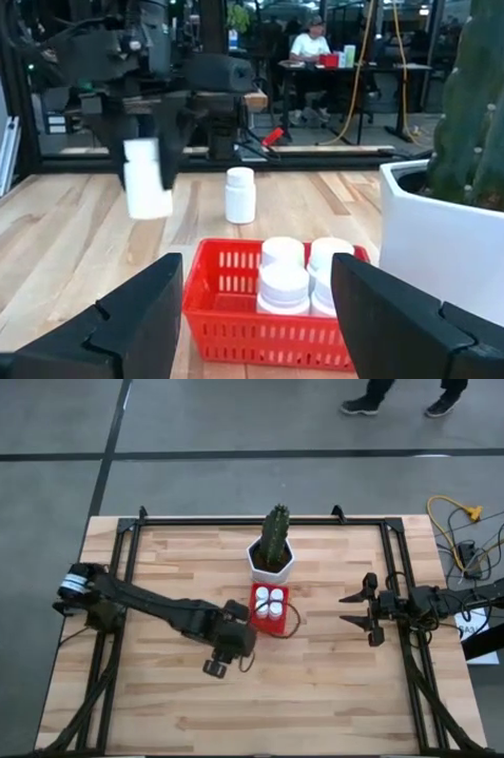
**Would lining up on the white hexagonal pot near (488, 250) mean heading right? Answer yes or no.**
yes

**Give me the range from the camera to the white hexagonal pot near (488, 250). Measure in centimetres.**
24.8 centimetres

